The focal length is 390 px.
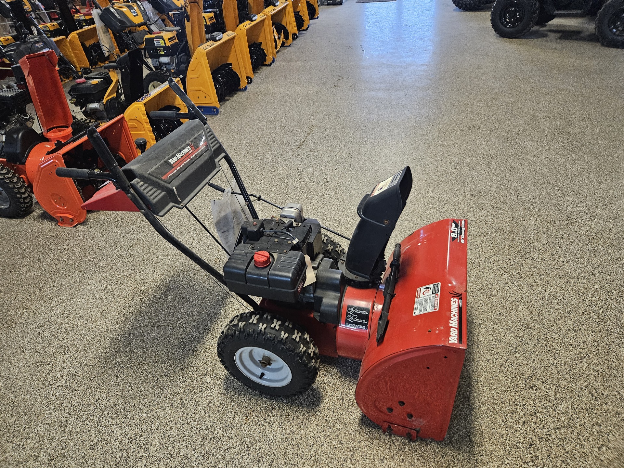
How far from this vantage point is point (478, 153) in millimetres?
3172

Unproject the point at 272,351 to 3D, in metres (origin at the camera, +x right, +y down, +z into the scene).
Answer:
(-0.14, 0.41, 1.33)

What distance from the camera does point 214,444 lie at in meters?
1.41

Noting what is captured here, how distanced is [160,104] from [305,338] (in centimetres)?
292

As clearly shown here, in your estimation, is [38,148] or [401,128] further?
[401,128]

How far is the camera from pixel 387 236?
50.2 inches

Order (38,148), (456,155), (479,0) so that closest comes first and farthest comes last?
(38,148) < (456,155) < (479,0)

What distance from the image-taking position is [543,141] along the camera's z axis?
327 cm

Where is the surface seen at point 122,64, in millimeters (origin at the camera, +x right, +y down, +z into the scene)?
(-1512, -1351, 3088)

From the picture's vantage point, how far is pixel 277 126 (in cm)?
390

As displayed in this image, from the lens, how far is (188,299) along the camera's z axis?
2.01 m

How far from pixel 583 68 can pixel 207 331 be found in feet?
17.8

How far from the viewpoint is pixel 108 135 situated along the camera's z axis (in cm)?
288

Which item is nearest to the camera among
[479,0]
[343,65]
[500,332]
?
[500,332]

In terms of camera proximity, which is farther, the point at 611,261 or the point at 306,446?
the point at 611,261

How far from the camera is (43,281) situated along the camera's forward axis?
2.21m

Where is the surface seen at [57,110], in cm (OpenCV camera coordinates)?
(-181, -88, 274)

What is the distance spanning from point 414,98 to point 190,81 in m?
2.44

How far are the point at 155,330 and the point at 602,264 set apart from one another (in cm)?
232

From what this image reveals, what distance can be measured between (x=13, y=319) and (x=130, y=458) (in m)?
1.12

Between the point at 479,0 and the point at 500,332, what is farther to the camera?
the point at 479,0

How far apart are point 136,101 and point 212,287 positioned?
1.83 metres

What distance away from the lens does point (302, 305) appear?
147 cm
